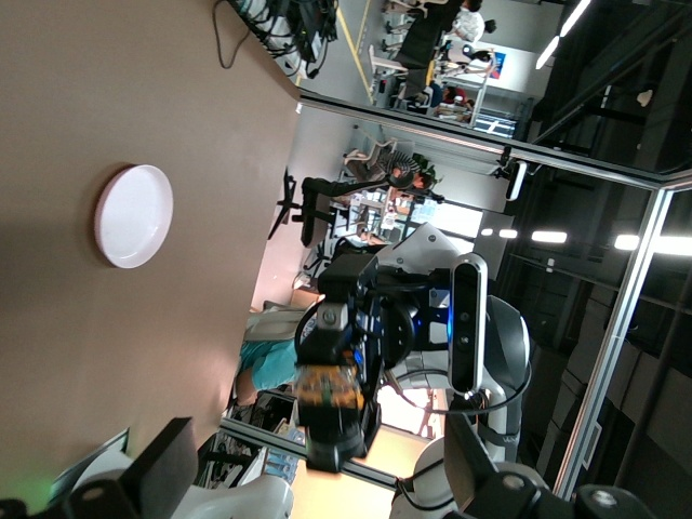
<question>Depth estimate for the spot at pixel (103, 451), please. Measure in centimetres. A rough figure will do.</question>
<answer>Its depth is about 85 centimetres.</answer>
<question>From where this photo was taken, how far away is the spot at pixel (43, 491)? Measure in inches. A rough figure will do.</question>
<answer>28 inches.</answer>
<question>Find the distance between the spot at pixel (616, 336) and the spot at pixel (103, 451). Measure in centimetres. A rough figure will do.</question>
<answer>Close to 139 centimetres.</answer>
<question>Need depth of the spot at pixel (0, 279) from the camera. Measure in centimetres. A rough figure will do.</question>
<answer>Looks like 52 centimetres.</answer>
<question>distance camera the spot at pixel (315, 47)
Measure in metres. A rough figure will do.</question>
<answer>Roughly 1.21 metres from the viewpoint.</answer>
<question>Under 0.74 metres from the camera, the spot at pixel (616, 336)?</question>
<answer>no</answer>
